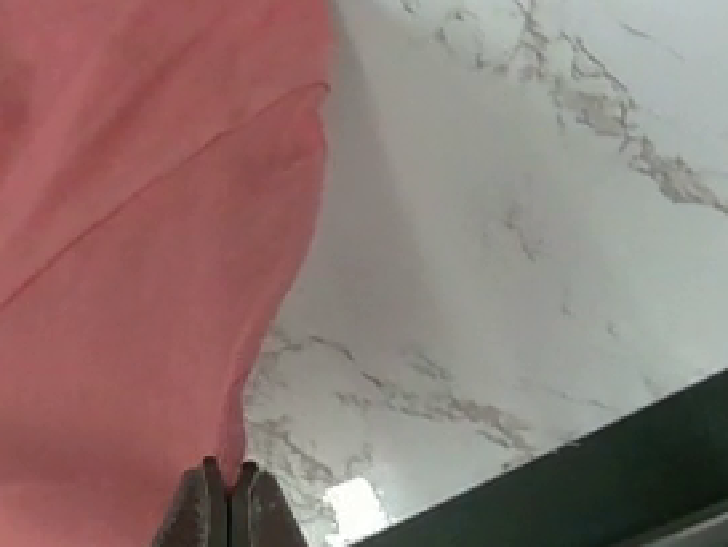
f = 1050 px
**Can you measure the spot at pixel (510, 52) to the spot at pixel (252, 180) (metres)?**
0.096

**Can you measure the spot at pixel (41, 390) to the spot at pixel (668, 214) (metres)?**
0.232

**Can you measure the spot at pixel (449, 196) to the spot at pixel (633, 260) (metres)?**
0.061

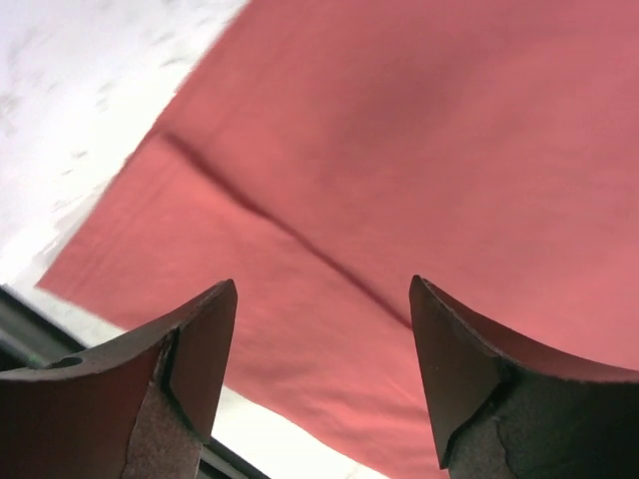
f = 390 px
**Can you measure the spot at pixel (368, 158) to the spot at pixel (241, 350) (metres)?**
0.155

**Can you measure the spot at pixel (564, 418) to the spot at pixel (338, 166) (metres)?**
0.183

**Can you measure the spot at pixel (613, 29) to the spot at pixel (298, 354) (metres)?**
0.263

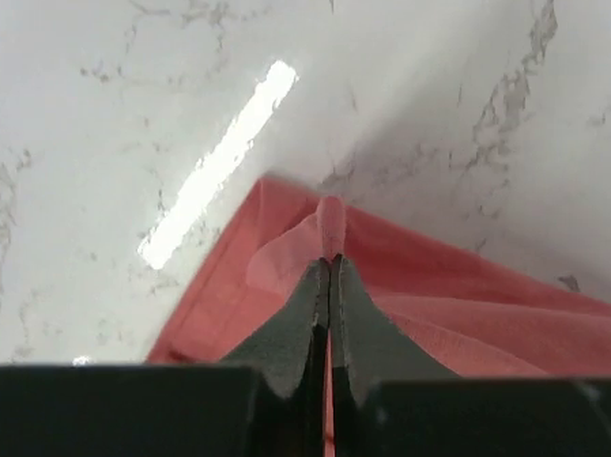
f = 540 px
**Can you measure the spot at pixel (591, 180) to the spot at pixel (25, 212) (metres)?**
0.284

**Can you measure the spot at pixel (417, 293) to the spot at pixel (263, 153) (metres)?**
0.102

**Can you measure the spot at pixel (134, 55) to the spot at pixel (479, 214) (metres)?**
0.183

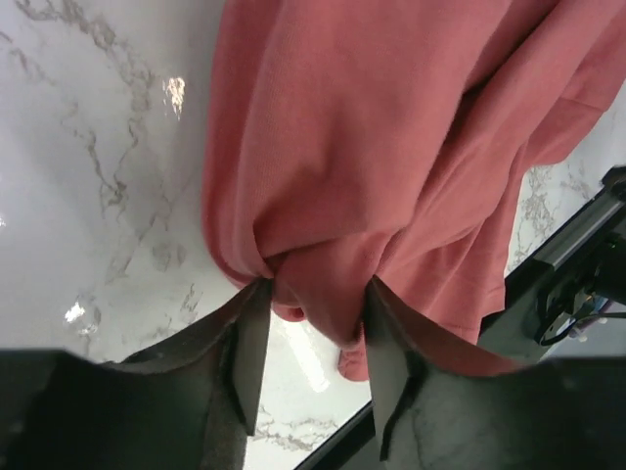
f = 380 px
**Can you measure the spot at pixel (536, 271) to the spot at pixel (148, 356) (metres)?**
0.352

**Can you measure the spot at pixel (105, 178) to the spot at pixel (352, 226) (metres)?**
0.083

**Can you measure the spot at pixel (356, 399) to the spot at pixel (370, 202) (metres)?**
0.177

